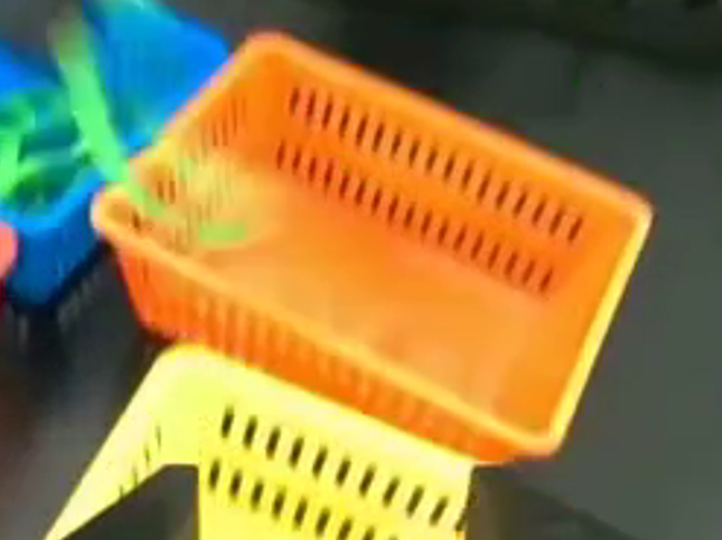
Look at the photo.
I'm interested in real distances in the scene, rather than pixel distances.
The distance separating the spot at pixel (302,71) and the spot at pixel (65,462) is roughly 16 centimeters.
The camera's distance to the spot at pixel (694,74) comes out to 48 centimeters.
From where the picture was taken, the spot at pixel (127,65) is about 36 centimeters away.
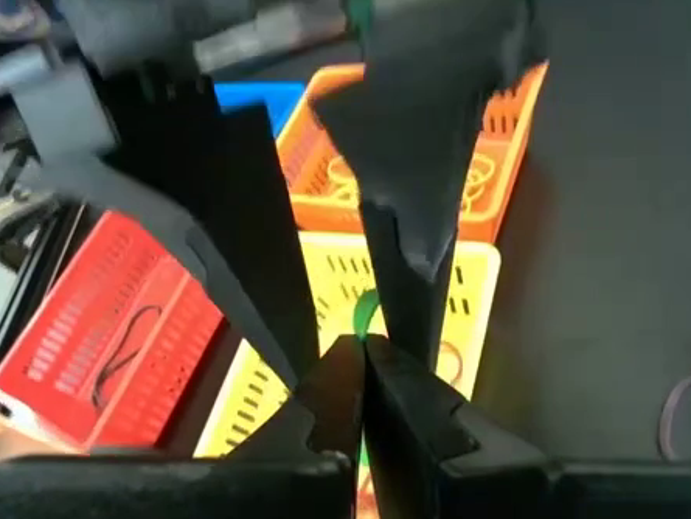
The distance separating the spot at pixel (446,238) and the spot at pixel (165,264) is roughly 32 centimeters.
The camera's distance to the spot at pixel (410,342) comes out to 11 centimeters.
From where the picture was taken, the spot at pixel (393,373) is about 8 centimeters away.
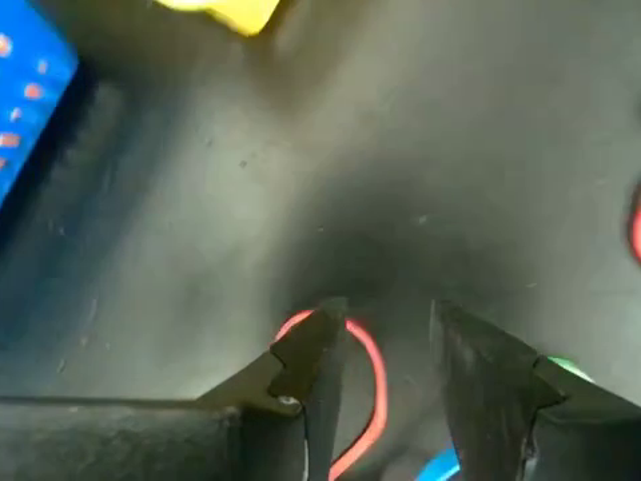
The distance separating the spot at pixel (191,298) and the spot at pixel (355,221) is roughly 5 centimeters.
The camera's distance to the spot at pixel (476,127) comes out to 13 centimeters.
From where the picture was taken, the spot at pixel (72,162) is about 13 centimeters away.
